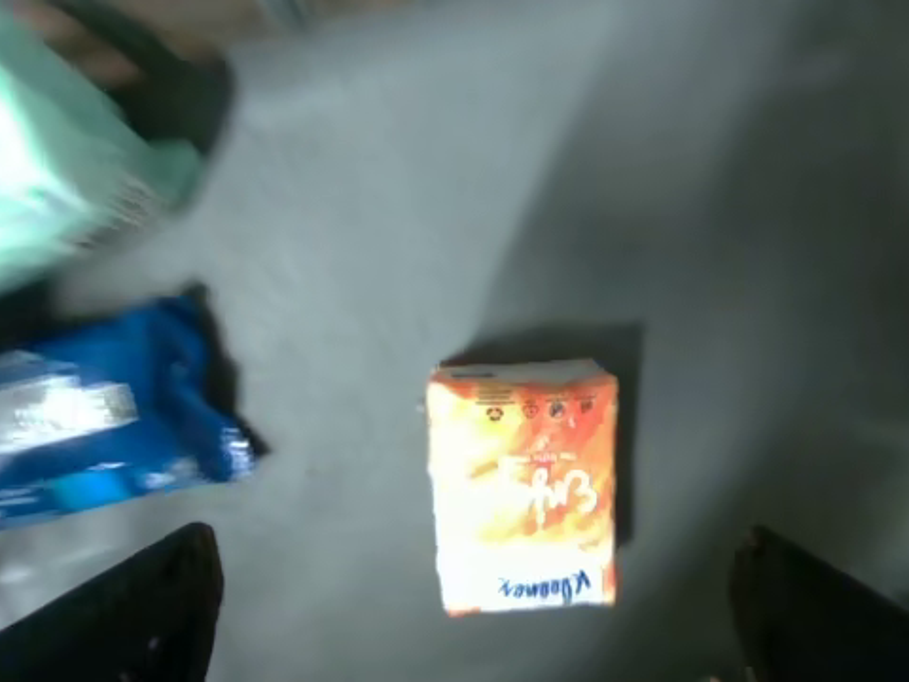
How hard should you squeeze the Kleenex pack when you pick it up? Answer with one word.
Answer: Gently
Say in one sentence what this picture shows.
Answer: It shows a wrist-camera view of an orange and white Kleenex pack on a grey surface, with a blue packet and a pale green item off to the left.
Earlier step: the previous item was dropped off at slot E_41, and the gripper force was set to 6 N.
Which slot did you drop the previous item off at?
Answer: Slot E_41
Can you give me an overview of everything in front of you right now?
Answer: A small orange and white Kleenex pack sits upside down on a grey surface, between the dark tips of my gripper. To the left are a shiny blue packet and a blurry pale green item, both partly cut off by the edge of the view. The right side of the surface is mostly empty and in shadow.
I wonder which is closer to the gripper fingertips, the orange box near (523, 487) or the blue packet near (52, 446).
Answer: The orange box.
